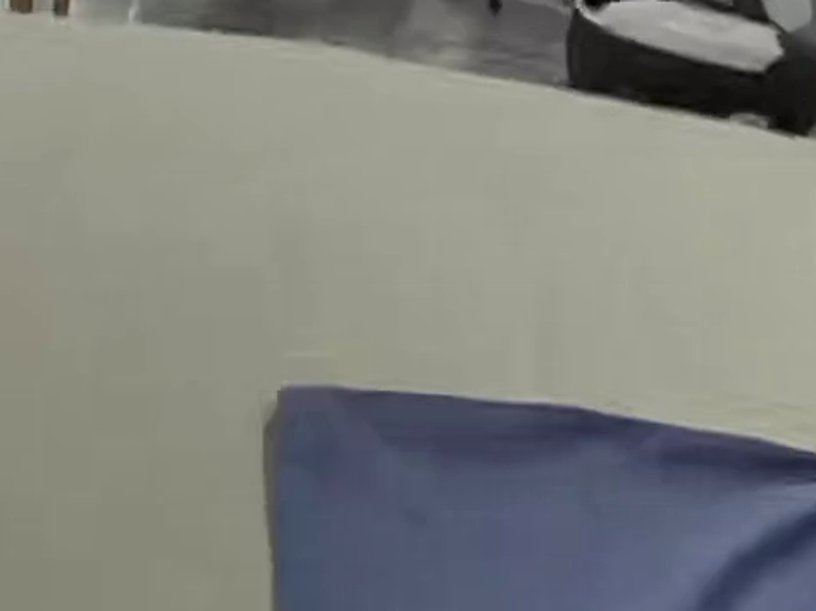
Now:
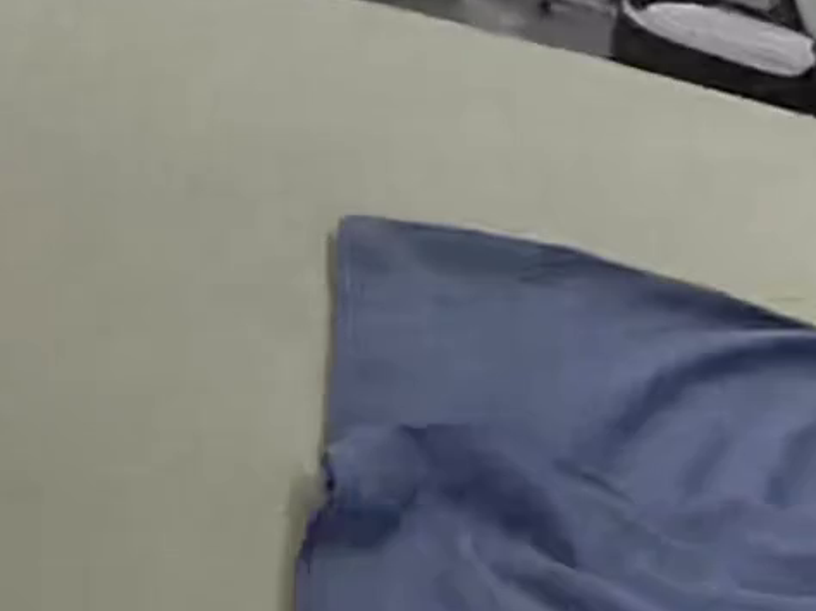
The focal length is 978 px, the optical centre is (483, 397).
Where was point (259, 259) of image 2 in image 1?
[173, 464]
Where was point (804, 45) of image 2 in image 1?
[769, 37]
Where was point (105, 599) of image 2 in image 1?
out of view
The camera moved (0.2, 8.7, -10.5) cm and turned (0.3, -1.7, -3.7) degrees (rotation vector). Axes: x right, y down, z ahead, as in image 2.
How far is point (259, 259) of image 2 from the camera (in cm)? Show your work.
Same point in image 1: (173, 464)
Lens distortion: too large to triangulate
Estimated depth ≈ 46.3 cm
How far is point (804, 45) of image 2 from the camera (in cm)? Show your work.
Same point in image 1: (769, 37)
Lens distortion: too large to triangulate
Estimated depth ≈ 247.0 cm
